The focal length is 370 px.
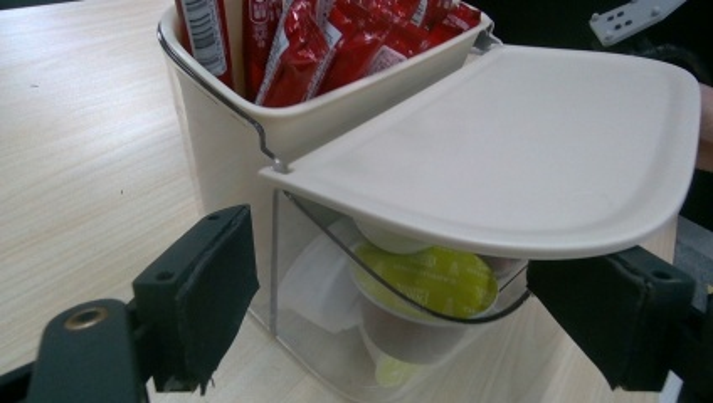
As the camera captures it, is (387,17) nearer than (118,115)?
Yes

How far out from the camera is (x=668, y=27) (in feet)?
0.93

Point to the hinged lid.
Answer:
(520, 158)

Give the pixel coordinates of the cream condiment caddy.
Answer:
(337, 168)

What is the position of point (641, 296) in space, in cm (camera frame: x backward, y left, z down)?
(-6.3, -5.0, 1.7)

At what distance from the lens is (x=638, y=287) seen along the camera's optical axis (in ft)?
0.21

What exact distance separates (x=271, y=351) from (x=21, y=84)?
0.29 metres

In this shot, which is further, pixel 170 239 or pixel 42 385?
pixel 170 239

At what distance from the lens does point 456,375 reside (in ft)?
0.66

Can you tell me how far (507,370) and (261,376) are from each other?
0.14 meters

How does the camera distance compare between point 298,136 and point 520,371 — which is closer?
point 298,136

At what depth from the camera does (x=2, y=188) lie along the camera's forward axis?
0.22 metres

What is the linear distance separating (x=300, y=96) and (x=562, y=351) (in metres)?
0.22

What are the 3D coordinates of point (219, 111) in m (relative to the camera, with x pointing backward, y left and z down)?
(-0.107, 0.040, -0.027)

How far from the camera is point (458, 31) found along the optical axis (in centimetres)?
18.6

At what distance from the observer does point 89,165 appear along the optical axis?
244 mm

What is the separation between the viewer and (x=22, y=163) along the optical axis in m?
0.23

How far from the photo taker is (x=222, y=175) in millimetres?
132

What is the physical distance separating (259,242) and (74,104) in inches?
9.74

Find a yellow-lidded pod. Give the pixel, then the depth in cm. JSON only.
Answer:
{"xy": [426, 277], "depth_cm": 12.8}
